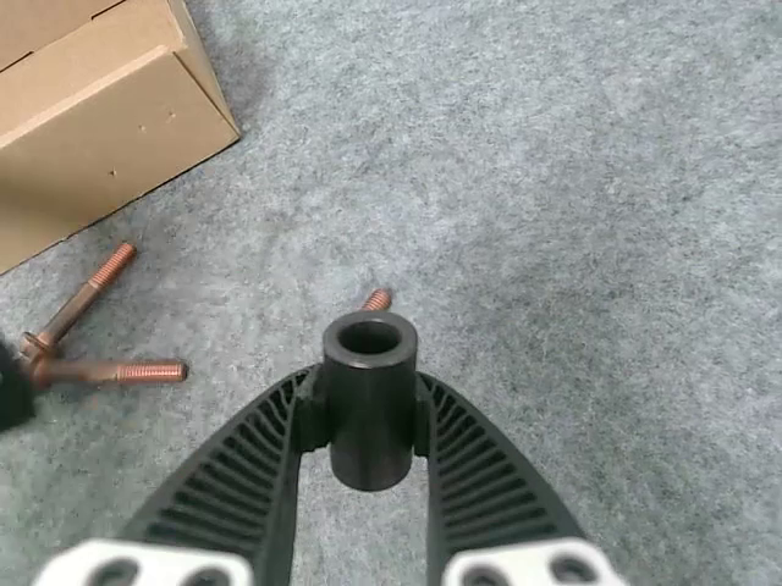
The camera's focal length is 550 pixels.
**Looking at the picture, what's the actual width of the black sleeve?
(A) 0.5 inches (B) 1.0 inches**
(B)

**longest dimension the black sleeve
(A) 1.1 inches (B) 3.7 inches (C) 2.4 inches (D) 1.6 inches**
(D)

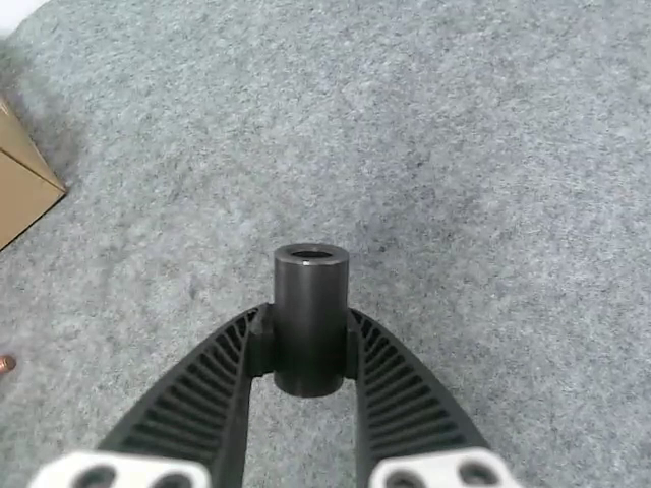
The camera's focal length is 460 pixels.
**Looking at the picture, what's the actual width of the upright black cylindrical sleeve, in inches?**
0.8 inches.

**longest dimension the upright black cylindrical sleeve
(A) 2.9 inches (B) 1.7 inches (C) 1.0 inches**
(B)

